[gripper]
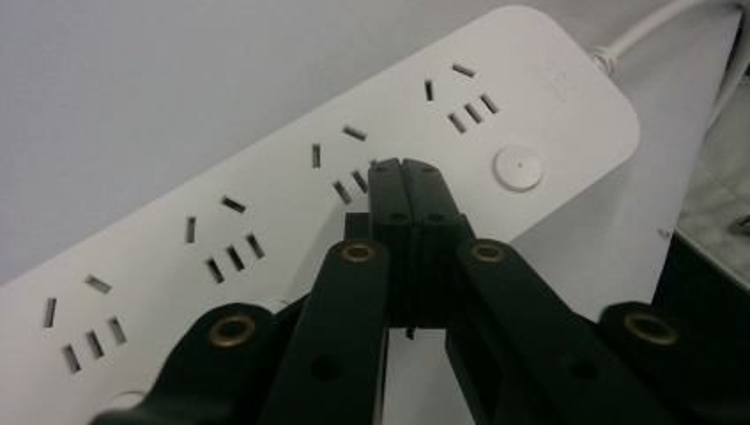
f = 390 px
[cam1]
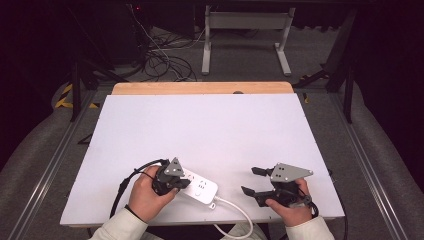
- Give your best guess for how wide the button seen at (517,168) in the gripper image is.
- Around 15 millimetres.
